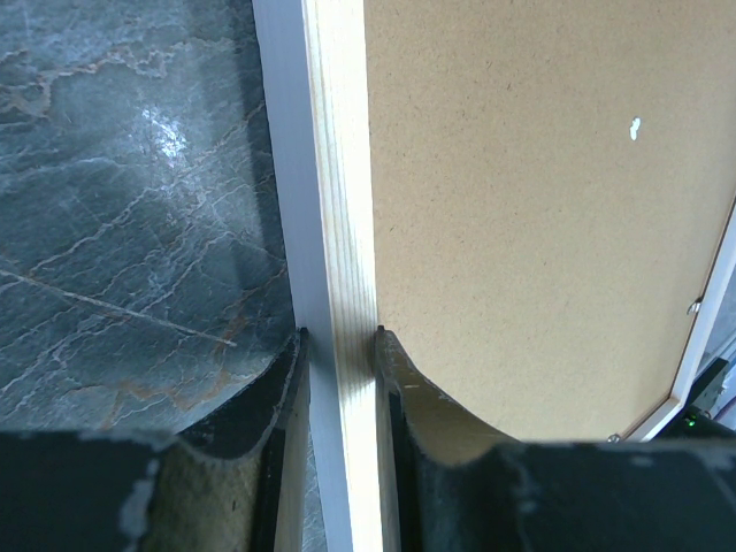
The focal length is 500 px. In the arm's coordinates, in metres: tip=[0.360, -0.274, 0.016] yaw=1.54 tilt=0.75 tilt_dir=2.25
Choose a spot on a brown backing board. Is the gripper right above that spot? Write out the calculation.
Brown backing board: at (550, 221)
Where the gripper would land: (329, 329)
Error right in the picture: about 0.107 m
Error up in the picture: about 0.017 m
Picture right, in the arm's axes = (cos(yaw), sin(yaw)) = (cos(1.54), sin(1.54)) = (0.031, 1.000)
Picture up, in the arm's axes = (-sin(yaw), cos(yaw)) = (-1.000, 0.031)
Move = error right * picture right + error up * picture up = 0.107 * (0.031, 1.000) + 0.017 * (-1.000, 0.031) = (-0.014, 0.108) m
Goal = tip + move = (0.360, -0.274) + (-0.014, 0.108) = (0.346, -0.166) m
Length of the move = sqrt((-0.014)^2 + 0.108^2) = 0.109 m
Lined up (within 0.02 m)? 0.109 >= 0.02, so no
